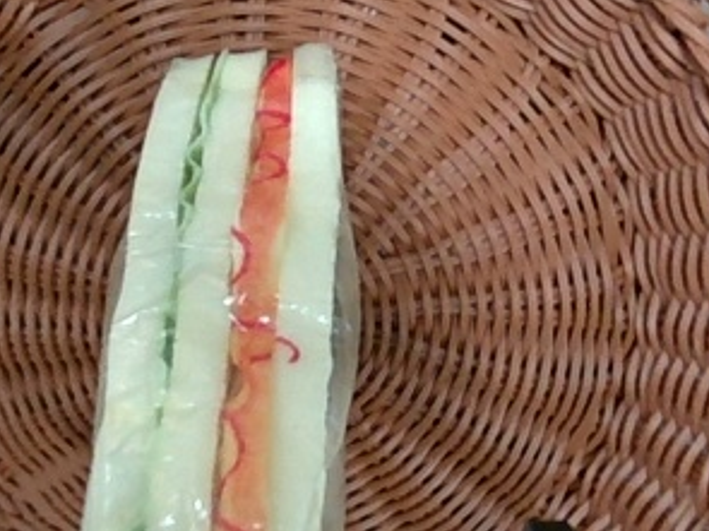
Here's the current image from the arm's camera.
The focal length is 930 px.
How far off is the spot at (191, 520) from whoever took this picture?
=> 185 millimetres.
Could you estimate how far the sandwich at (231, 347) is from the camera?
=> 202 millimetres.
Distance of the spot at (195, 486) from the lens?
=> 188 millimetres.
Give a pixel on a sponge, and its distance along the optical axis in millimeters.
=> Not in this picture.
